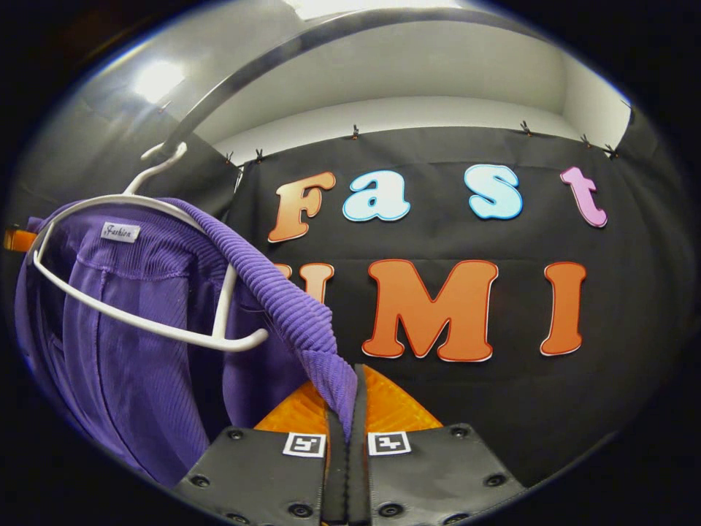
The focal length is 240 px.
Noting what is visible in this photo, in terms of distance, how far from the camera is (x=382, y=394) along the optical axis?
0.108 metres

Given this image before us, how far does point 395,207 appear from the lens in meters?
0.780

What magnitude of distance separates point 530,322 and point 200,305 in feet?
2.380

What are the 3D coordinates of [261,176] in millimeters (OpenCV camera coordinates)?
(-501, -558, 1170)

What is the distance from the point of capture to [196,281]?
179mm

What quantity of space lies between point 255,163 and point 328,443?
154.8 cm

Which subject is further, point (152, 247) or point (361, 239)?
point (361, 239)

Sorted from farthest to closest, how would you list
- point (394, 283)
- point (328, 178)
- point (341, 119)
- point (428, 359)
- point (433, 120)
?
1. point (341, 119)
2. point (433, 120)
3. point (328, 178)
4. point (394, 283)
5. point (428, 359)

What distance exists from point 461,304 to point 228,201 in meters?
1.272

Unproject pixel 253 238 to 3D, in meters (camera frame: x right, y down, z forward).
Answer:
(-0.447, -0.130, 1.005)

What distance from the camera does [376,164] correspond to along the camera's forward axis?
2.910 feet

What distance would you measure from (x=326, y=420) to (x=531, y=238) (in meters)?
0.763

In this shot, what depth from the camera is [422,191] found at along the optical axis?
0.764 metres

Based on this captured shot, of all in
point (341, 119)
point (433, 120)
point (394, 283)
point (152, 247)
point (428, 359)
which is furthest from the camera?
point (341, 119)

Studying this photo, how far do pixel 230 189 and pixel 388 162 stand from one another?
3.004ft

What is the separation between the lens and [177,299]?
0.162 metres

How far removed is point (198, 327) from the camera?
18.0cm

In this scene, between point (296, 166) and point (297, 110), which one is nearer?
point (296, 166)

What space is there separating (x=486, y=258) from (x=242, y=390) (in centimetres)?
68.1

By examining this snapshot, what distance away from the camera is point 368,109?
1432mm

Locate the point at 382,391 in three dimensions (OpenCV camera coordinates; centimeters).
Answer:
(1.8, 8.0, 11.0)

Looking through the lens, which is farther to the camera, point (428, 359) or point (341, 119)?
point (341, 119)

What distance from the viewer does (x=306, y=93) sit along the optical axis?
56.82 inches
